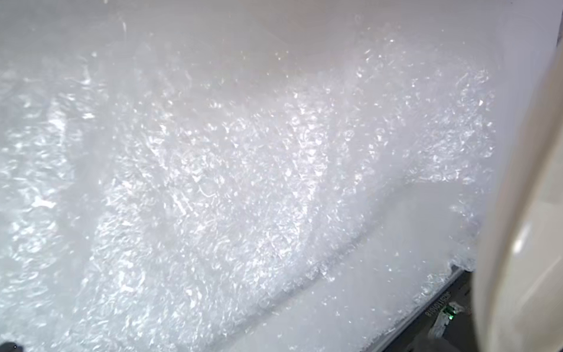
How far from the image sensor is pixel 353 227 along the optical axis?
1.002 feet

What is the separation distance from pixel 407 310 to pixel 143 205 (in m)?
0.316

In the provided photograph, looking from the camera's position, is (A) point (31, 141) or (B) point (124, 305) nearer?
(A) point (31, 141)

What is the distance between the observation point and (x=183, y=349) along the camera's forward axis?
0.222 m

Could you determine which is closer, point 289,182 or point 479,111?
point 289,182

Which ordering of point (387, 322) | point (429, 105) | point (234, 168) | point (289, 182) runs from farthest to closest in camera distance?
point (387, 322), point (429, 105), point (289, 182), point (234, 168)

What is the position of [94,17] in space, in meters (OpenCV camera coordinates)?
(-0.071, -0.057, 0.138)

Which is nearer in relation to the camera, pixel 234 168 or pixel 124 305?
pixel 124 305

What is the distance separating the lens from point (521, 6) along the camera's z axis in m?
0.400

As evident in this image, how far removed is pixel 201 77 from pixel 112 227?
7.5 centimetres

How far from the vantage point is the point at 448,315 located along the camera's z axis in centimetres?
45.4

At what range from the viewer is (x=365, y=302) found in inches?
13.84

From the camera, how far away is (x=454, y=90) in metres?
0.353

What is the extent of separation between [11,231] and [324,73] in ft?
0.578

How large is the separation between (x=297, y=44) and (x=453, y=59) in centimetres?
17.9

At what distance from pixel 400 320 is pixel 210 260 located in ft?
0.857

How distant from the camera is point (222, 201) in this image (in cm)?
21.0

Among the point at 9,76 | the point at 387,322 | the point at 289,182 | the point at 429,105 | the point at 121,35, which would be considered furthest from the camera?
the point at 387,322

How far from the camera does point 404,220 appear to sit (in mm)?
359

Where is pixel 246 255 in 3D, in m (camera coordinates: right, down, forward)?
(-0.022, 0.042, 0.236)

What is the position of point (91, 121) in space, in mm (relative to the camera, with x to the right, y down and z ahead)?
(-77, -20, 149)

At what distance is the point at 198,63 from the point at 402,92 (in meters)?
0.176

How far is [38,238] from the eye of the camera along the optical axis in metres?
0.148
